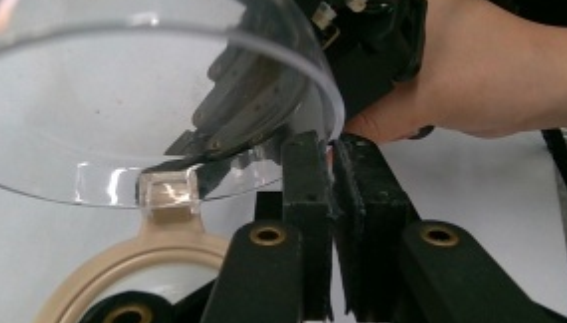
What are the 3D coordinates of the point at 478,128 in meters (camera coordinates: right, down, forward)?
(0.086, -0.014, 0.190)

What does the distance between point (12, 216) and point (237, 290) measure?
21.1 centimetres

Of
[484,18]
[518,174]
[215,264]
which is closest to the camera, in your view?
[215,264]

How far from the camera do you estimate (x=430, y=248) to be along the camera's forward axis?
7.1 centimetres

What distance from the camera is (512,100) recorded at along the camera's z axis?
183 millimetres

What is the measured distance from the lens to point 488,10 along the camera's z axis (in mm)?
184

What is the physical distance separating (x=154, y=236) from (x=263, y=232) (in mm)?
57

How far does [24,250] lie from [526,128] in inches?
9.88

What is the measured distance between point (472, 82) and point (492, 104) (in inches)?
0.59

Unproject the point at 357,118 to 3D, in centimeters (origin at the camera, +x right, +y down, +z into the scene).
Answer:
(3.0, -1.8, 17.9)

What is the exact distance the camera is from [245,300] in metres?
0.06

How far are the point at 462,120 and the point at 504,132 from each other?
0.03 meters

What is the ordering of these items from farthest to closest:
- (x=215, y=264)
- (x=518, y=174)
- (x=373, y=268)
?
(x=518, y=174)
(x=215, y=264)
(x=373, y=268)

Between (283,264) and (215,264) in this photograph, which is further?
(215,264)

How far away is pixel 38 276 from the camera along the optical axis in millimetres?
211

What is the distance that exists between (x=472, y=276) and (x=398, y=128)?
12.3cm

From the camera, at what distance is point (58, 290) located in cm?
11.5

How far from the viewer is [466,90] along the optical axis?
0.17 metres

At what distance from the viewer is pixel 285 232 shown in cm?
7.6

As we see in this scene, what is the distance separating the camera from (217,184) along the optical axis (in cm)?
14.9

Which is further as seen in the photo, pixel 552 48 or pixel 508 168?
pixel 508 168

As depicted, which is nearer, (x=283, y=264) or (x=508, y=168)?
(x=283, y=264)

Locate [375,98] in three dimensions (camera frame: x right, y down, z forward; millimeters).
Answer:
(34, -23, 159)
